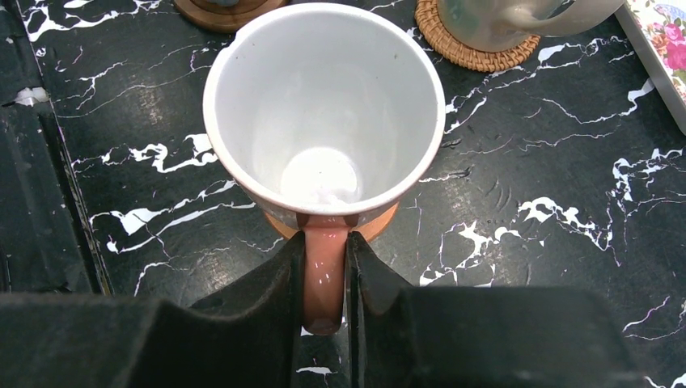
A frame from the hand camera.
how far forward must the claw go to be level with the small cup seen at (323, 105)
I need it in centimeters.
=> 5.2 centimeters.
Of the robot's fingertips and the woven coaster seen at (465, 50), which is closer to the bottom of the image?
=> The robot's fingertips.
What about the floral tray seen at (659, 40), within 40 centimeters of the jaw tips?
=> Yes.
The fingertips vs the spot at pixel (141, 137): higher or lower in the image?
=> Lower.
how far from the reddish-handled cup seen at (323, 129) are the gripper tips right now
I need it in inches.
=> 2.1 inches.
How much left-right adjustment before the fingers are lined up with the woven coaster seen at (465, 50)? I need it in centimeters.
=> Right: 9.8 centimeters.
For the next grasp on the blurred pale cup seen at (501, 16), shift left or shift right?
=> Right.
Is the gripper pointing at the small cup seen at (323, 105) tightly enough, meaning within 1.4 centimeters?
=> No.
